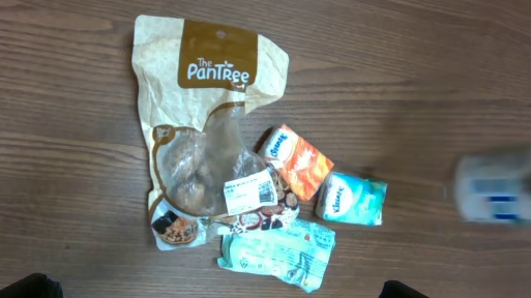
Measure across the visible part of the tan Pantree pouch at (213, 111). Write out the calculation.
Actual span ~ 19.3 cm
Edges: (208, 24), (221, 233)
Apparent span = sqrt((221 - 208)**2 + (233 - 24)**2) = 209 px
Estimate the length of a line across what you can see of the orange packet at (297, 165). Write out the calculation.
Actual span ~ 7.5 cm
Edges: (267, 140), (320, 184)
Apparent span = sqrt((320 - 267)**2 + (184 - 140)**2) = 69 px
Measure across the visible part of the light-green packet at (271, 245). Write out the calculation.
Actual span ~ 10.4 cm
Edges: (231, 234), (327, 262)
Apparent span = sqrt((327 - 231)**2 + (262 - 234)**2) = 100 px
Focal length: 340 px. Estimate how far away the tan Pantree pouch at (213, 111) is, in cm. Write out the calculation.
Distance from the camera = focal length * actual span / apparent span = 340 * 19.3 / 209 = 31.4 cm
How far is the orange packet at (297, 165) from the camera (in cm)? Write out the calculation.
Distance from the camera = focal length * actual span / apparent span = 340 * 7.5 / 69 = 37.0 cm
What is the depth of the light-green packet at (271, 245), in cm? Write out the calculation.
Distance from the camera = focal length * actual span / apparent span = 340 * 10.4 / 100 = 35.4 cm
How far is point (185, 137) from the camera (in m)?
0.318
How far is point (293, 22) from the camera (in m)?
0.382
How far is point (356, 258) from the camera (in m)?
0.399
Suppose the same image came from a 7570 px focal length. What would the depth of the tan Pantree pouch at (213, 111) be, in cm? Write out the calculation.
Distance from the camera = focal length * actual span / apparent span = 7570 * 19.3 / 209 = 699.0 cm
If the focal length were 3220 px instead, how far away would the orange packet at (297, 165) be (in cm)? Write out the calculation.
Distance from the camera = focal length * actual span / apparent span = 3220 * 7.5 / 69 = 350.0 cm
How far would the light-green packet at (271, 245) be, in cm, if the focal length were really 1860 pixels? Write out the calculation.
Distance from the camera = focal length * actual span / apparent span = 1860 * 10.4 / 100 = 193.4 cm
